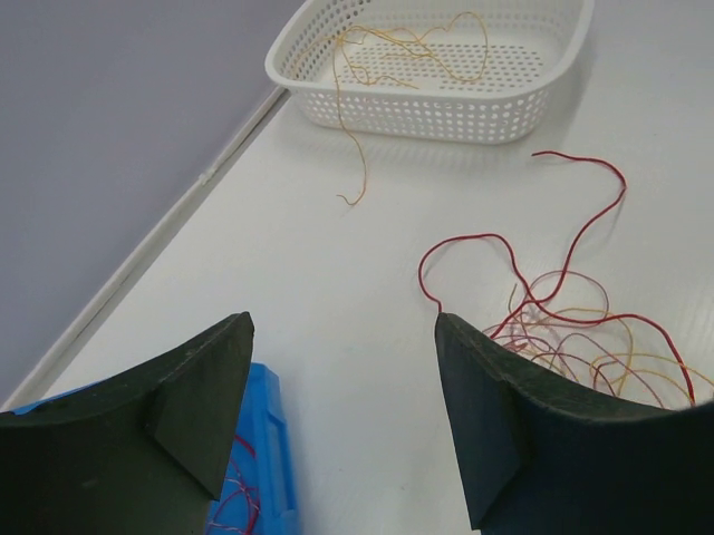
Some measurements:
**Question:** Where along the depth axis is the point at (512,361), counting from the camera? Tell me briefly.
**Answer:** It's about 3.9 in away.

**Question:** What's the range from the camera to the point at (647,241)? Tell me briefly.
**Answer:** About 15.1 in.

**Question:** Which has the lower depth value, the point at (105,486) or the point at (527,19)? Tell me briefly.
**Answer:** It's the point at (105,486).

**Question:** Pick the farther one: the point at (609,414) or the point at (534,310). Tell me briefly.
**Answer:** That's the point at (534,310).

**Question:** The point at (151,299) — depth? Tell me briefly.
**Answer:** That's 19.4 in.

